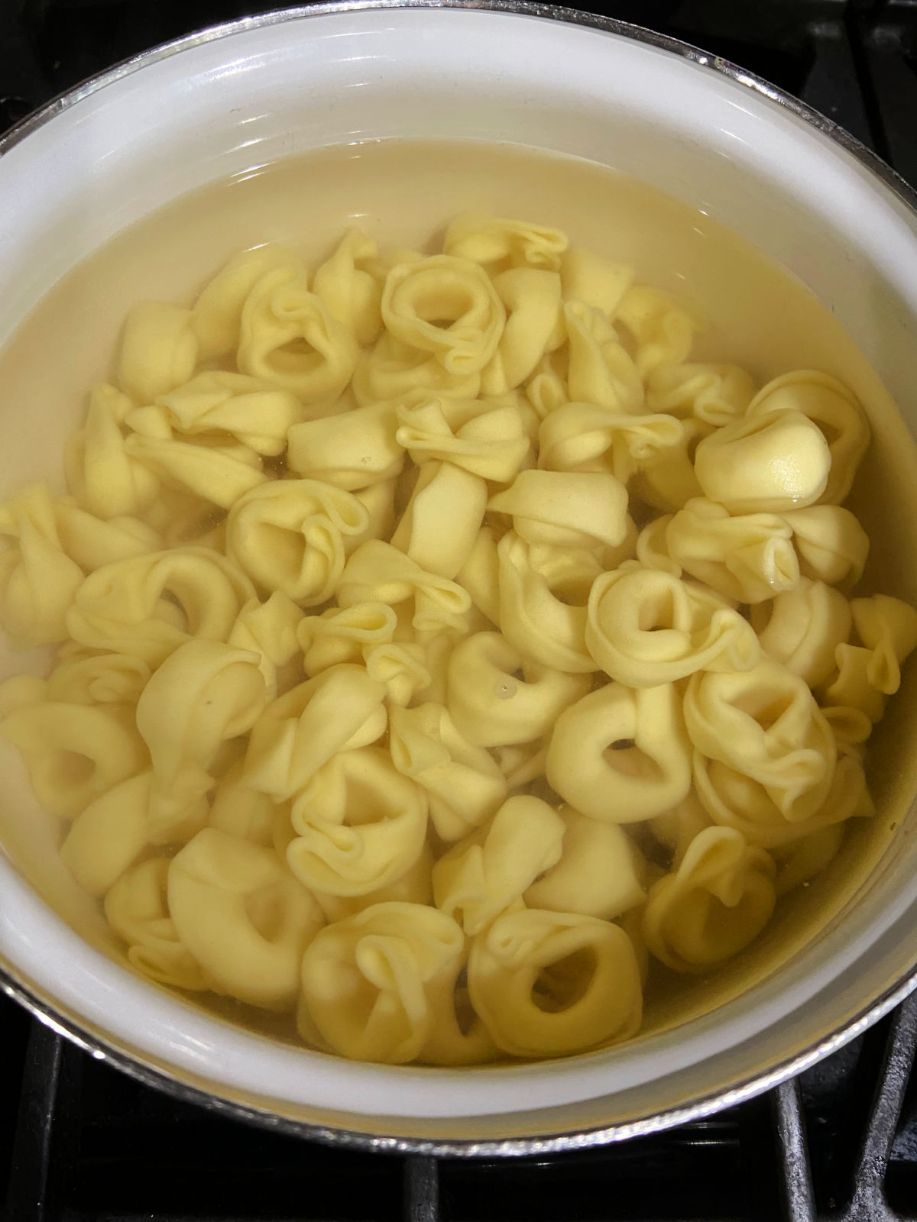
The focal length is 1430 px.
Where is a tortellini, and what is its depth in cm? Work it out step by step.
Position in the image: (241, 918)
Endpoints: (195, 837), (293, 1006)
Span in pixels = √((293 - 195)² + (1006 - 837)²) = 195 px
Real span ≈ 3.8 cm
Depth = focal length × real span / span in pixels = 1430 × 3.8 / 195 = 27.9 cm
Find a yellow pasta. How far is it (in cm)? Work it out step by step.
Position in the image: (621, 753)
Endpoints: (550, 782), (684, 727)
Span in pixels = √((684 - 550)² + (782 - 727)²) = 145 px
Real span ≈ 2.9 cm
Depth = focal length × real span / span in pixels = 1430 × 2.9 / 145 = 28.6 cm
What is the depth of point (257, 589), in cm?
31.4
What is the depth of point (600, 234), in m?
0.355
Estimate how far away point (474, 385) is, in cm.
32.5
